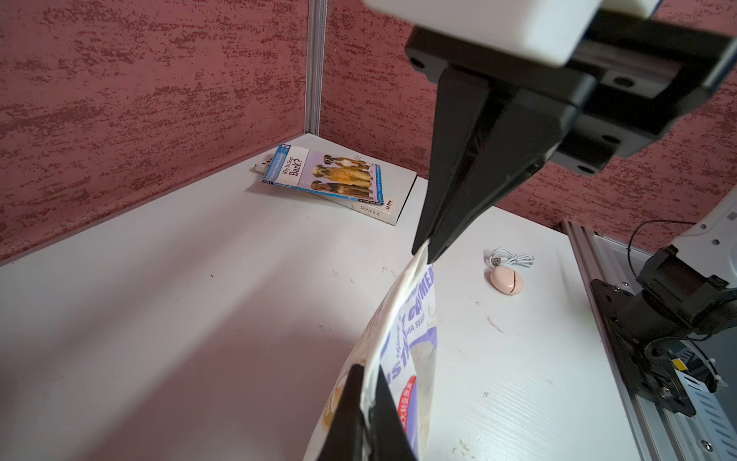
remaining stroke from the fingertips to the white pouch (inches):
1.5
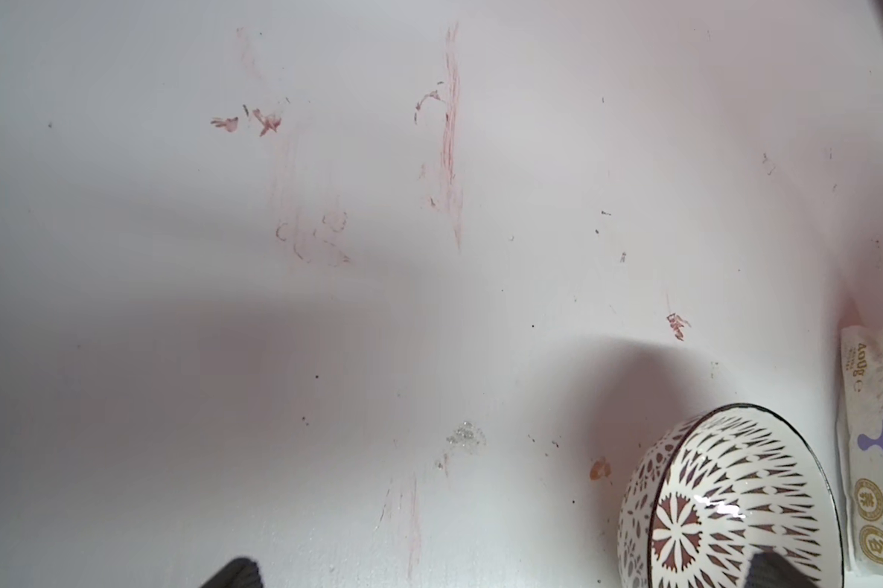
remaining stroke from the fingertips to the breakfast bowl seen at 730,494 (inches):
4.7
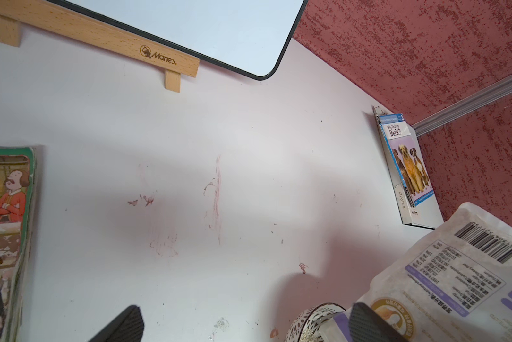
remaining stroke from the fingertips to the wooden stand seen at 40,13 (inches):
6.4
